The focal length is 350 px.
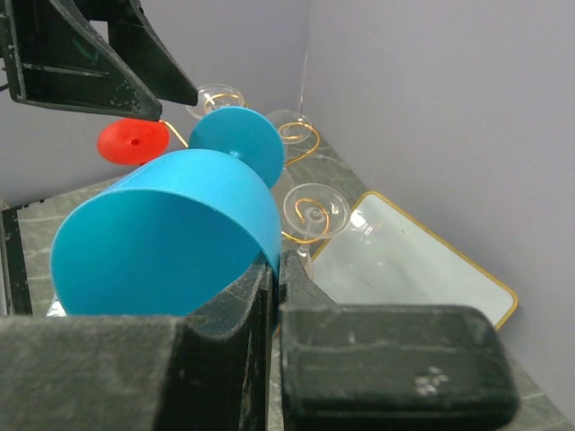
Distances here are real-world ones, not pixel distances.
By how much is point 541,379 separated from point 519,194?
328mm

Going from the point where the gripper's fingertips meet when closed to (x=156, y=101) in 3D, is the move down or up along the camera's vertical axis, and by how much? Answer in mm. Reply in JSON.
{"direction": "up", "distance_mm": 89}

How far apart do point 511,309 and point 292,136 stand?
428mm

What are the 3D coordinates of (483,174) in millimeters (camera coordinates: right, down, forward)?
(296, -60, 548)

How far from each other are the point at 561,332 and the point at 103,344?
0.669 metres

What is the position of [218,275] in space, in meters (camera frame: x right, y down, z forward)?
(-0.039, 0.032, 0.181)

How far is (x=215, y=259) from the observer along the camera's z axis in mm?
184

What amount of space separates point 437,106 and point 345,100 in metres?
0.255

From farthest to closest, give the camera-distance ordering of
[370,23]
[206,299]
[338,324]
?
1. [370,23]
2. [206,299]
3. [338,324]

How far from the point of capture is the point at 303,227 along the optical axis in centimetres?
35.1

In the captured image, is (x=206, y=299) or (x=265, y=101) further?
(x=265, y=101)

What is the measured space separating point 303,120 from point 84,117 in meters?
0.496

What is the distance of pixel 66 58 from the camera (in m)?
0.217

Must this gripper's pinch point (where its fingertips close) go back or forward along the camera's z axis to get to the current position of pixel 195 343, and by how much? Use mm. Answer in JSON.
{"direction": "back", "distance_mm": 116}

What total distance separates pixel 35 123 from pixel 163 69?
20.40 inches

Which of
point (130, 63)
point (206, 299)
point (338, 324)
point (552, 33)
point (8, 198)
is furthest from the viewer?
point (8, 198)

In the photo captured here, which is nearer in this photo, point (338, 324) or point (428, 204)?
point (338, 324)

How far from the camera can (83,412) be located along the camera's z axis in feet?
0.093

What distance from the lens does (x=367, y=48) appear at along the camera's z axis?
66.6cm

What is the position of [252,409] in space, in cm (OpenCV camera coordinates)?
(-0.7, 3.5, 6.2)

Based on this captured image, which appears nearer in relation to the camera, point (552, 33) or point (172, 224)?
point (172, 224)

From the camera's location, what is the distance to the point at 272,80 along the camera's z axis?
854 mm

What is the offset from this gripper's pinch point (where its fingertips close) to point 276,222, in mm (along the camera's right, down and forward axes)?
(-5, -13, 2)

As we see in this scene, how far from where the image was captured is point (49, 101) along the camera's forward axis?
225 mm

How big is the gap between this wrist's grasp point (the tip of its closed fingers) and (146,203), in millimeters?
74

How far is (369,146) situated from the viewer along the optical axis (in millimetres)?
771

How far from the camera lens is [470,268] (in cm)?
56.3
